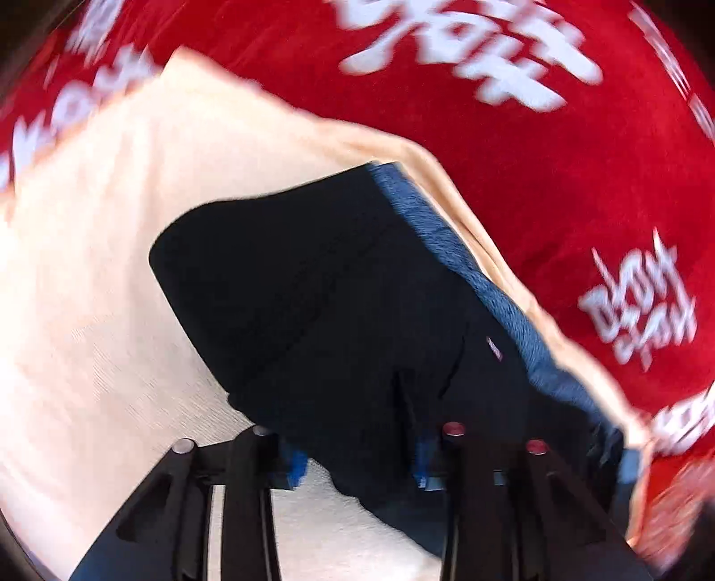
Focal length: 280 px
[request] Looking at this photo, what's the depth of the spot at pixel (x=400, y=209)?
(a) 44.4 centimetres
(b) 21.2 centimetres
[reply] b
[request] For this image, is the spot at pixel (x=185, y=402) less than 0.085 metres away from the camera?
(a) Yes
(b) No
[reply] b
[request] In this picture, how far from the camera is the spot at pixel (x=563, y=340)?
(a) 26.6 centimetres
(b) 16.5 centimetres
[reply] a
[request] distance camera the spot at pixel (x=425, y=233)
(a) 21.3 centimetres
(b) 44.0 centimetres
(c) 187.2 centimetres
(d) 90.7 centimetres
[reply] a
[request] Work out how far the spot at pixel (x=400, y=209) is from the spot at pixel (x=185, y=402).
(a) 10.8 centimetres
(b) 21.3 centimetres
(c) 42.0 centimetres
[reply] b
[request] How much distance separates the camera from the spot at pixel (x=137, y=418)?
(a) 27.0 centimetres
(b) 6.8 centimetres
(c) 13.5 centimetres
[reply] c
